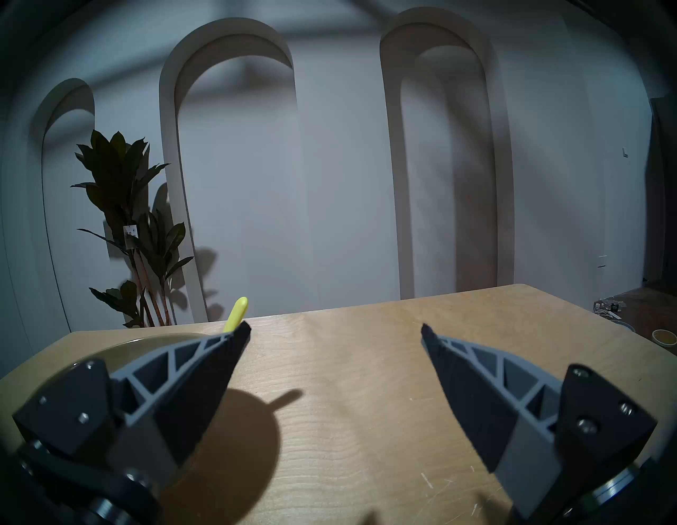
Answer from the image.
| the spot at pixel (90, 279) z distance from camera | 1.58 meters. |
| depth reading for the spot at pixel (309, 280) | 1.71 meters. |
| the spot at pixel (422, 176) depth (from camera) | 1.67 meters. |
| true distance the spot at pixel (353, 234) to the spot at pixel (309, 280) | 0.45 meters. |
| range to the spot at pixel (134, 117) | 1.29 meters. |
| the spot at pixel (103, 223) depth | 1.40 meters. |
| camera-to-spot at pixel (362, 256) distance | 1.55 meters. |
